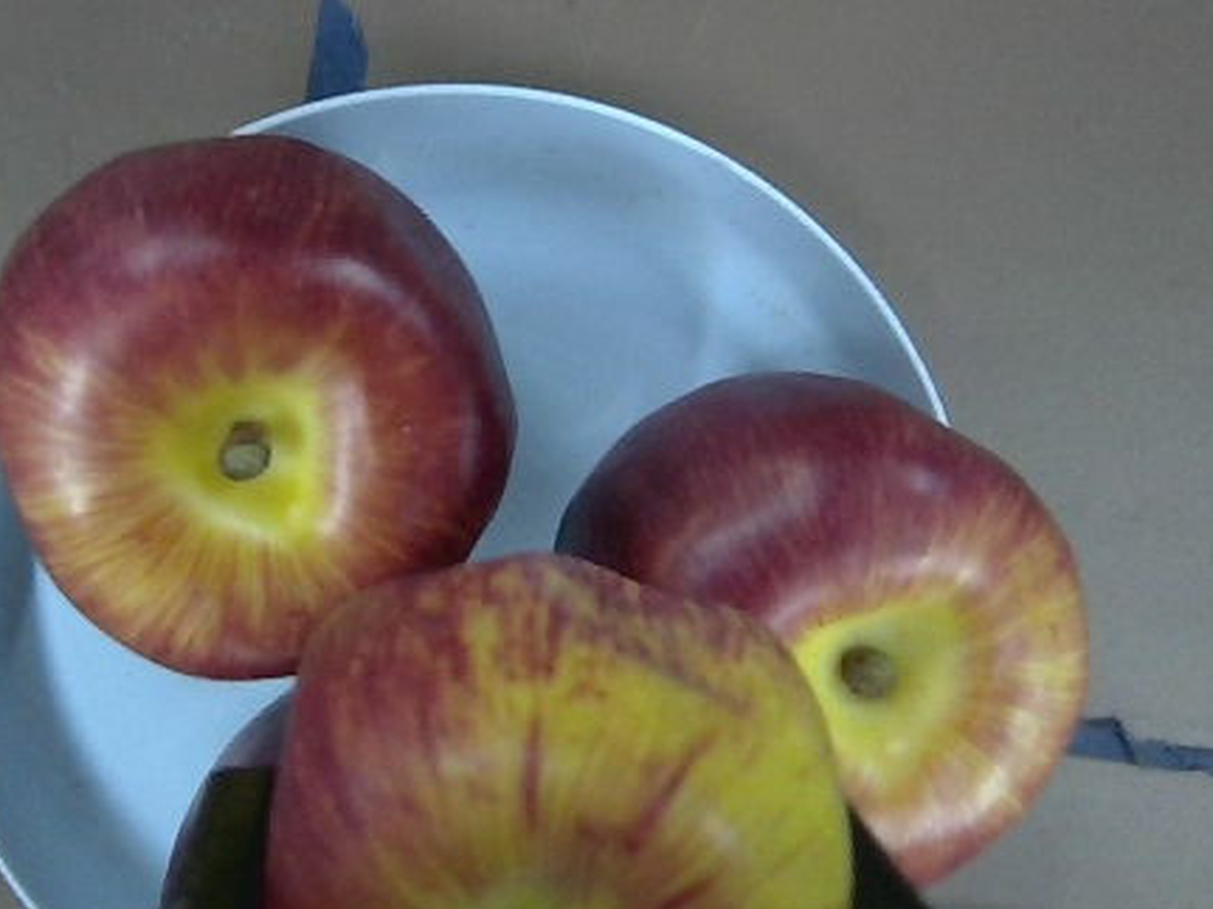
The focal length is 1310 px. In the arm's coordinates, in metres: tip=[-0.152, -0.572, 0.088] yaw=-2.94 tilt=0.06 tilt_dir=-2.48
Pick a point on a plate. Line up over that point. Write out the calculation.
Plate: pixel (643, 268)
Going straight down, the gripper lands at: (516, 834)
Error right in the image ≈ 0.032 m
Error up in the image ≈ 0.069 m
Image right, in the arm's axes = (cos(yaw), sin(yaw)) = (cos(-2.94), sin(-2.94)) = (-0.980, -0.200)
Image up, in the arm's axes = (-sin(yaw), cos(yaw)) = (0.200, -0.980)
Move = error right * image right + error up * image up = 0.032 * (-0.980, -0.200) + 0.069 * (0.200, -0.980) = (-0.018, -0.074) m
Target = tip + move = (-0.152, -0.572) + (-0.018, -0.074) = (-0.170, -0.646) m
Distance to move = sqrt((-0.018)^2 + (-0.074)^2) = 0.076 m
Lined up to begin with (within 0.02 m)? 0.076 >= 0.02, so no
